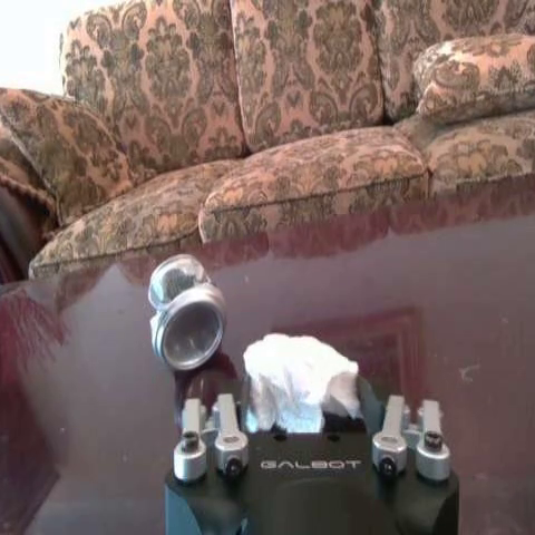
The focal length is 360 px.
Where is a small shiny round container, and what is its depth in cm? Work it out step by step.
Location: (188, 303)
Edge pixels: (158, 314), (224, 308)
Span in the image = sqrt((224 - 158)^2 + (314 - 308)^2) = 66 px
True span ≈ 5.1 cm
Distance = focal length * true span / span in the image = 360 * 5.1 / 66 = 27.8 cm
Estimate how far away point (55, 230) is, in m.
1.117
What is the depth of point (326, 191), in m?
0.836
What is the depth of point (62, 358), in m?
0.346
